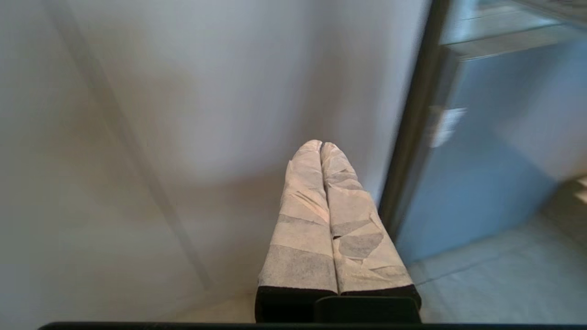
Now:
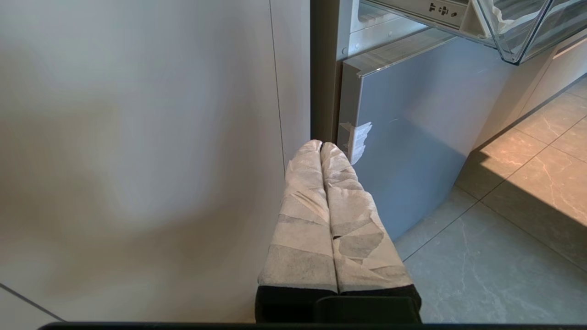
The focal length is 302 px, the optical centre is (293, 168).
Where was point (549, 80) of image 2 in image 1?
out of view
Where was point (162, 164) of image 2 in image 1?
[236, 115]
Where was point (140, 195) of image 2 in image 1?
[216, 139]
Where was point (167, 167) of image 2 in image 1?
[239, 118]
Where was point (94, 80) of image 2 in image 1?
[201, 37]
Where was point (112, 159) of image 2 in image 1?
[202, 104]
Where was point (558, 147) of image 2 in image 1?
out of view
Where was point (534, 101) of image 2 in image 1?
out of view
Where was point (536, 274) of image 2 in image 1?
out of view
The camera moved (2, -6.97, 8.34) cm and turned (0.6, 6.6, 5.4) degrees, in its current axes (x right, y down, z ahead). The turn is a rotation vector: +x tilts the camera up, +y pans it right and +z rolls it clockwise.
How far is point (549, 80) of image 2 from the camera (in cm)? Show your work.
Same point in image 1: out of view, so can't triangulate
Depth ≈ 142.9 cm
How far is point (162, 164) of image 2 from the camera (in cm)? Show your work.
Same point in image 1: (236, 115)
Lens distortion: small
With the camera's turn undone = (236, 115) rotated by (-0.6, -6.6, -5.4) degrees = (194, 124)
Disparity in y = 124 - 164 = -40 px
Pixels from centre = 124 - 168 = -44 px
Depth = (focal length * move down - pixels from centre * move ahead) / disparity = (302 * (-6.97) - (-44) * 8.34) / (-40) = (-2104.94 - (-366.96)) / (-40) = -1737.98 / (-40) = 43.4 cm
